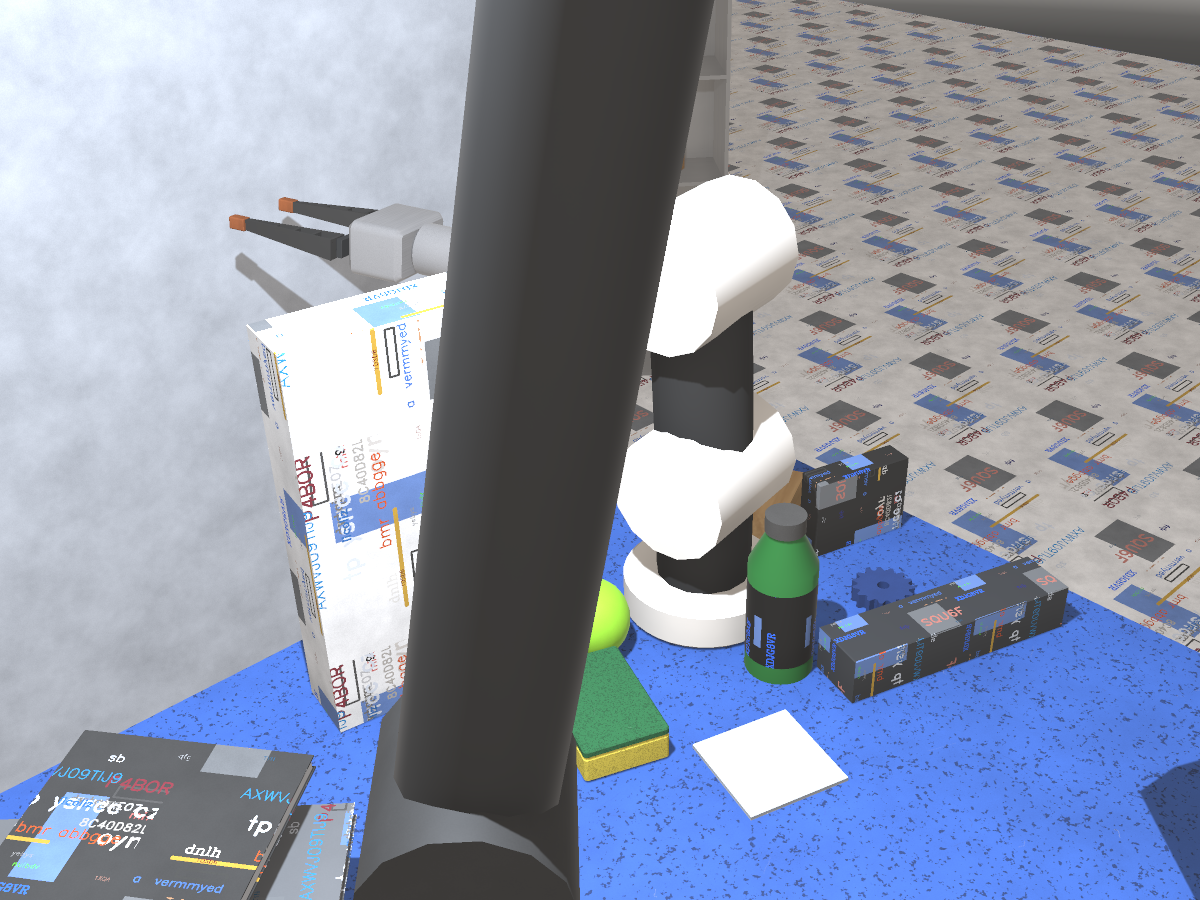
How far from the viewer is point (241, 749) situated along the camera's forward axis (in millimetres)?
815

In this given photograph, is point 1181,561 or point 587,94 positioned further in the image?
point 1181,561

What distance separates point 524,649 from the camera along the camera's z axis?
521mm

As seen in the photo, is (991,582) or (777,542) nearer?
(777,542)

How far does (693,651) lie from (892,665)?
0.499 ft

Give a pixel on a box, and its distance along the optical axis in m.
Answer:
(854, 498), 1.116 m

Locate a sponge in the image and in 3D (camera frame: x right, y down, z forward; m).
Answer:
[615,718], at (0.011, 0.186, 0.922)

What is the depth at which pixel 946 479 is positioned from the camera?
2.604m

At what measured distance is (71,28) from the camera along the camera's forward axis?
109.8 cm

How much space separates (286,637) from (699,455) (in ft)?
2.367

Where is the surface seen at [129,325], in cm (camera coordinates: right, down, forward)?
(-43.6, -11.5, 123.0)

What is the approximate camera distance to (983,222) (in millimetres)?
3762

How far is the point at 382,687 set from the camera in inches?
37.81

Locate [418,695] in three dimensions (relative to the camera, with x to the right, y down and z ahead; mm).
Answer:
(-75, 102, 551)

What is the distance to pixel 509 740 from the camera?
1.788 feet

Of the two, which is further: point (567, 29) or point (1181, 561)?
point (1181, 561)

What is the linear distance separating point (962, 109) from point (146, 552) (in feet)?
13.113

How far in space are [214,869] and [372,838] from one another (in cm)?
20.2

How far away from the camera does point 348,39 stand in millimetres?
1275
